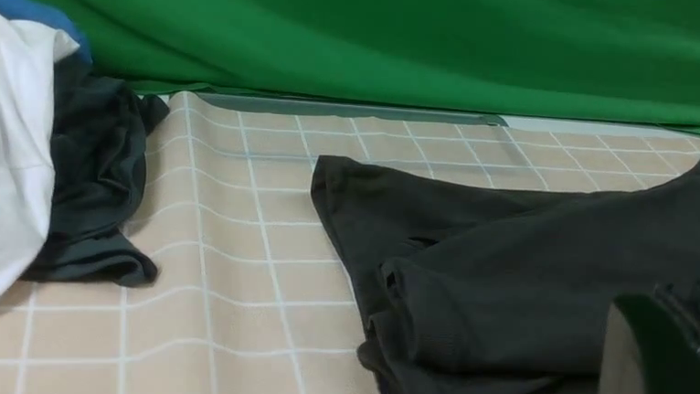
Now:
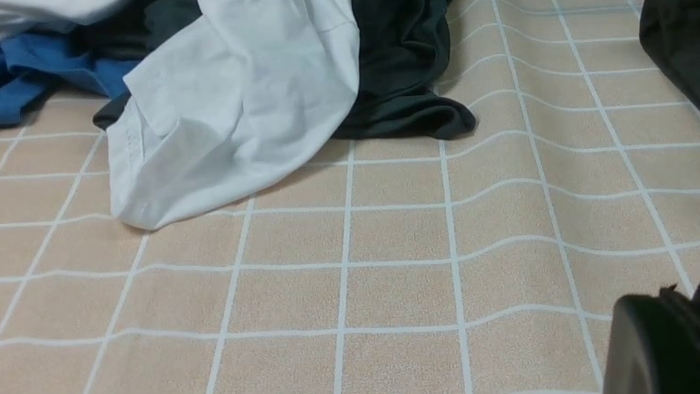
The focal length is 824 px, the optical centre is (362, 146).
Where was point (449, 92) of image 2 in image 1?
[137, 235]
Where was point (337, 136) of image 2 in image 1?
[21, 279]
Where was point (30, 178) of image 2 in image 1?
out of view
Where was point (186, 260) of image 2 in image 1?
out of view
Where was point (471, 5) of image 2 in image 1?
[169, 142]
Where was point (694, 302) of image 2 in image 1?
on the gripper
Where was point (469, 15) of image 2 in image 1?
[166, 152]
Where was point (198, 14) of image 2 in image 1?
out of view
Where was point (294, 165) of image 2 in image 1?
out of view
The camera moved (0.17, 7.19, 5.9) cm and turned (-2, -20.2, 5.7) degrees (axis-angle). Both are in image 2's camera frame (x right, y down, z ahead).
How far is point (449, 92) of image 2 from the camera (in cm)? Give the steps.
Same point in image 1: (137, 235)
Lens distortion: small
Corrected for the turn = (137, 235) rotated by (2, 20.2, -5.7) degrees = (441, 210)
Shift in y = 210 - 92 = 118 px
Pixels from centre = 210 - 146 = 64 px
Depth = (focal length × move down - pixels from centre × move ahead) / shift = (824 × 7.19 - 64 × 5.9) / 118 = (5924.56 - 377.6) / 118 = 5546.96 / 118 = 47.0 cm
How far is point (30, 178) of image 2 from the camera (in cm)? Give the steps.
Same point in image 1: out of view, so can't triangulate
Estimated depth ≈ 42.9 cm
